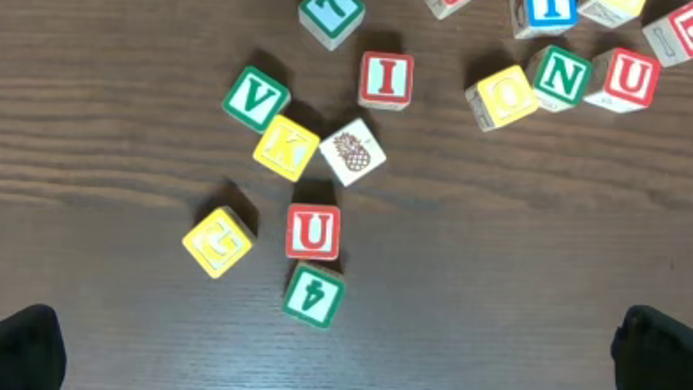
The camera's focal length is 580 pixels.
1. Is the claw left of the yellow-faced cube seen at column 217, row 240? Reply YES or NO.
NO
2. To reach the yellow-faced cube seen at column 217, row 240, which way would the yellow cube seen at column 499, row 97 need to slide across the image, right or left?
Left
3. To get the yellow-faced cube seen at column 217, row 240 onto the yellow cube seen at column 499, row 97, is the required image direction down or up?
Up
